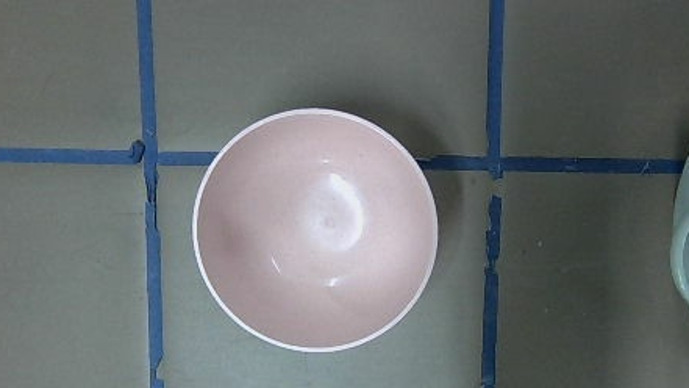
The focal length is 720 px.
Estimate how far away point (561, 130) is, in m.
0.50
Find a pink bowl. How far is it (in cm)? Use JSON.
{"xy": [316, 230], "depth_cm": 50.1}
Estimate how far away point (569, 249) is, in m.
0.51
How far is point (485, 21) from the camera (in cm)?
48.9
